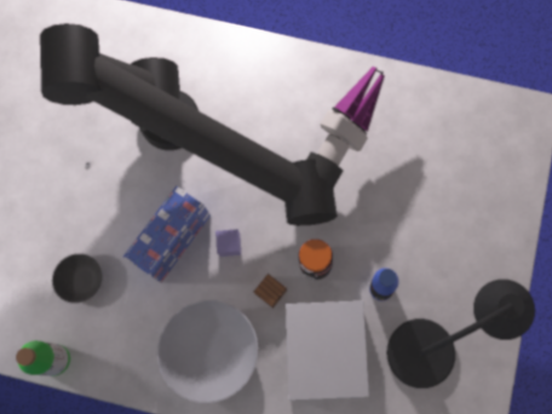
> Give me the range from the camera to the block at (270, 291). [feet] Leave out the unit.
4.5
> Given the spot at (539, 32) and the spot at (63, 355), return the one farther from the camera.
spot at (539, 32)
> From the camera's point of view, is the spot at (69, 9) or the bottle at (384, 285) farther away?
spot at (69, 9)
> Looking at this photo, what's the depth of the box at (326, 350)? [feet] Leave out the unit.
4.3
